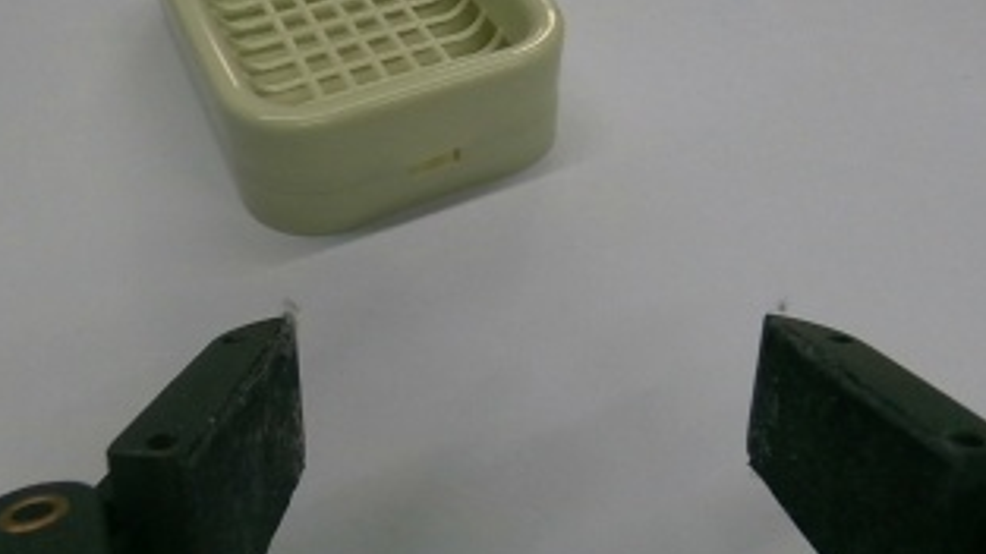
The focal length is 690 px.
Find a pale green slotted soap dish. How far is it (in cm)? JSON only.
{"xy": [370, 51], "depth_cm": 17.8}
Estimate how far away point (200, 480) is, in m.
0.068
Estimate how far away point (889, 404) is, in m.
0.074
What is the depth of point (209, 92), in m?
0.149
